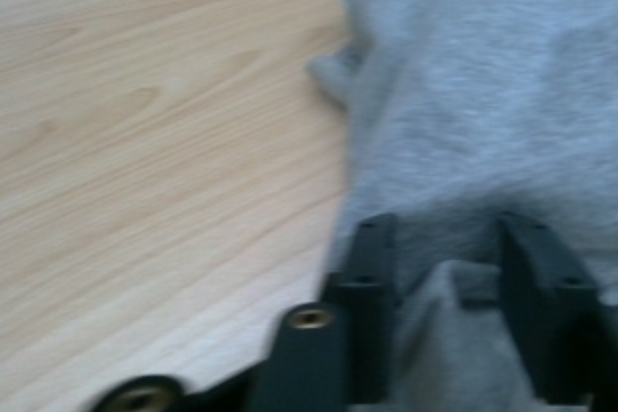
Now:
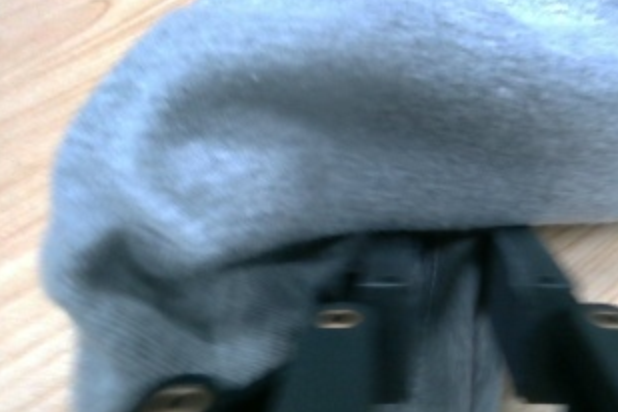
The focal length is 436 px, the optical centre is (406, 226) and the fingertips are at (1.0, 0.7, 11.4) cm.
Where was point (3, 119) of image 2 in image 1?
[60, 191]
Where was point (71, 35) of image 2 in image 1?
[122, 118]
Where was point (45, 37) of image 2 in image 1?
[99, 119]
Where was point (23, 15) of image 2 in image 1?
[76, 99]
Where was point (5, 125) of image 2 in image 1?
[63, 196]
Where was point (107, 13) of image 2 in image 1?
[154, 100]
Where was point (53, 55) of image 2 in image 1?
[105, 136]
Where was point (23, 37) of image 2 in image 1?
[79, 118]
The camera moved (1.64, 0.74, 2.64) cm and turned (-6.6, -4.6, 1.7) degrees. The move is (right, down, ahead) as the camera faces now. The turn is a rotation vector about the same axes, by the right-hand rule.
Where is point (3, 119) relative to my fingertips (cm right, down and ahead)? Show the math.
In image 1: (60, 191)
Lens distortion: small
With the camera's turn undone = (60, 191) rotated by (6.6, 4.6, -1.7) degrees = (108, 153)
Shift in x = 108 - 3 = 105 px
Pixels from centre = 108 - 406 = -298 px
Depth = (focal length * move right - pixels from centre * move ahead) / shift = (436 * 1.64 - (-298) * 2.64) / 105 = (715.04 - (-786.72)) / 105 = 1501.76 / 105 = 14.3 cm
Right of the camera: about -13.4 cm
Down from the camera: about -3.6 cm
From the fingertips = (right, down, depth) - fingertips = (-13.4, -3.6, 14.3) - (1.0, 0.7, 11.4) = (-14.4, -4.3, 2.9) cm
Between the fingers? no
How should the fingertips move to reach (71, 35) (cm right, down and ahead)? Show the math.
In image 1: (122, 118)
Lens distortion: small
With the camera's turn undone = (122, 118) rotated by (6.6, 4.6, -1.7) degrees = (157, 78)
Shift in x = 157 - 71 = 86 px
Pixels from centre = 157 - 406 = -249 px
Depth = (focal length * move right - pixels from centre * move ahead) / shift = (436 * 1.64 - (-249) * 2.64) / 86 = (715.04 - (-657.36)) / 86 = 1372.4 / 86 = 16.0 cm
Right of the camera: about -12.5 cm
Down from the camera: about -7.1 cm
From the fingertips = (right, down, depth) - fingertips = (-12.5, -7.1, 16.0) - (1.0, 0.7, 11.4) = (-13.5, -7.8, 4.6) cm
Between the fingers? no
